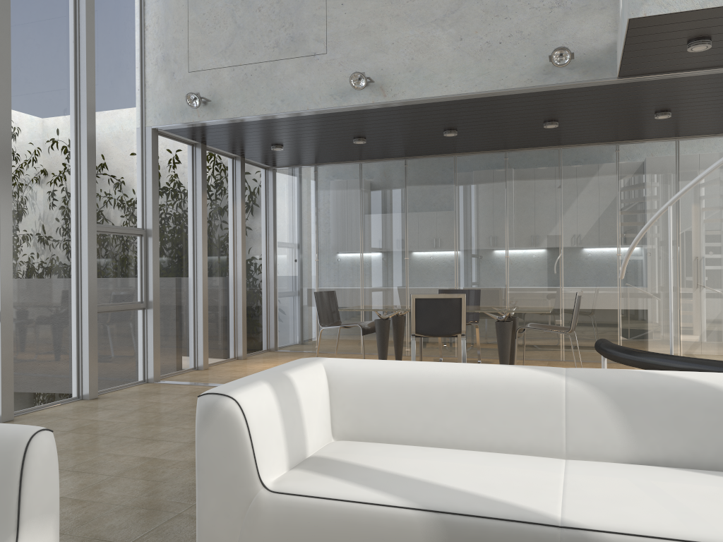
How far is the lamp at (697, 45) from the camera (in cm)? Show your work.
Opposite edges: (686, 48), (711, 42)
Actual size ≈ 17.9 cm
Apparent size = √((711 − 686)² + (48 − 42)²) = 26 px
Focal length ≈ 630 px
Depth = focal length × actual size ÷ apparent size = 630 × 17.9 ÷ 26 = 433.7 cm
